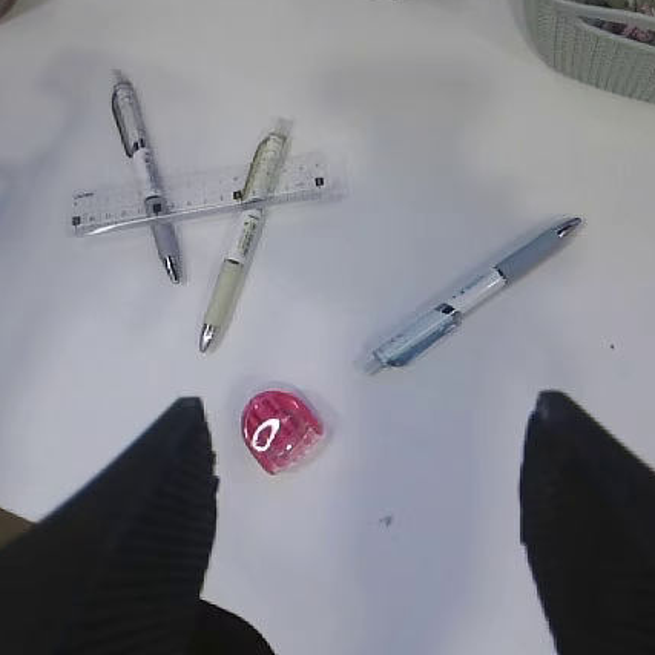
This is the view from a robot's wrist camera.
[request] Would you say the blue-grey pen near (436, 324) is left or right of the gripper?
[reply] right
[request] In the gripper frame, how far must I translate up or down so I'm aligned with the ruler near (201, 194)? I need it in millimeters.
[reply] 81 down
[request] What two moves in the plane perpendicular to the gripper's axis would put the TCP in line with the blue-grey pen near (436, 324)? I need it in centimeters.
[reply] 4.5 right, 13.2 down
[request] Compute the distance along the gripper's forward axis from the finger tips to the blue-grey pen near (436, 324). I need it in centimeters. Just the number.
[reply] 26.1
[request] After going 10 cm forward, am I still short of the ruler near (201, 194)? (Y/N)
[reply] Y
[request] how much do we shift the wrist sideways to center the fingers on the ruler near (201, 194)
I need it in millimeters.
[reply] 91 left
